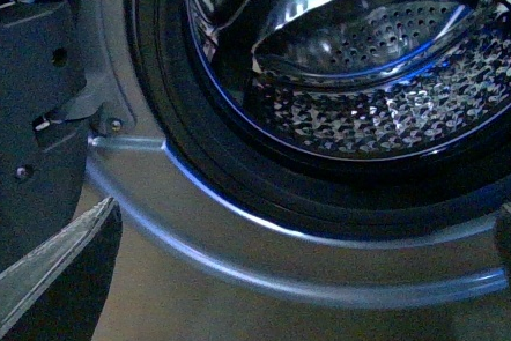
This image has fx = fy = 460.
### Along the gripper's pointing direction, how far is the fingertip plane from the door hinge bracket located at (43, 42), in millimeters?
Still 163mm.

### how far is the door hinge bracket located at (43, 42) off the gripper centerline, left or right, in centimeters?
Just about 12.9cm left.

